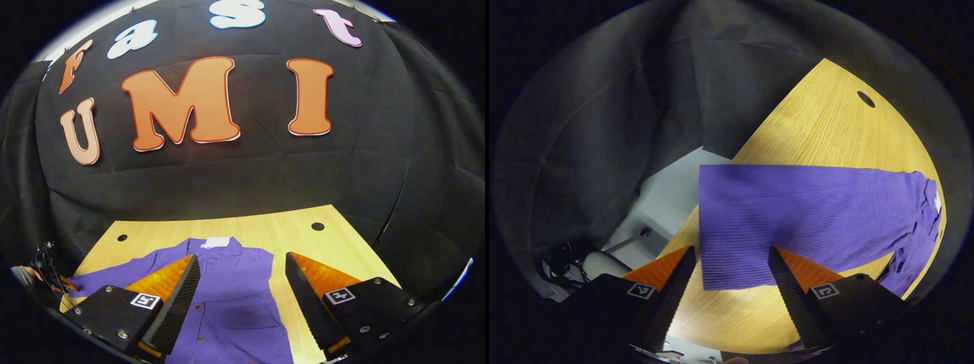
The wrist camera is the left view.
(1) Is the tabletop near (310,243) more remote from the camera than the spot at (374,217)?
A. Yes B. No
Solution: B. No
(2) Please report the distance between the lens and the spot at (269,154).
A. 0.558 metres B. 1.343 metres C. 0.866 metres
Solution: A. 0.558 metres
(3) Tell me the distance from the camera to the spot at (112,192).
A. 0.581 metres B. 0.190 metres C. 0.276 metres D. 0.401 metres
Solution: A. 0.581 metres
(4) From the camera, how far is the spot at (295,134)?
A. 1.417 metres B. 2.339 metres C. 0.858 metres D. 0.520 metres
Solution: D. 0.520 metres
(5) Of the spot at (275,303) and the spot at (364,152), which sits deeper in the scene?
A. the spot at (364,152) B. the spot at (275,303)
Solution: A. the spot at (364,152)
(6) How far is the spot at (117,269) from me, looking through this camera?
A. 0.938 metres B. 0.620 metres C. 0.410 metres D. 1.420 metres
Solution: C. 0.410 metres
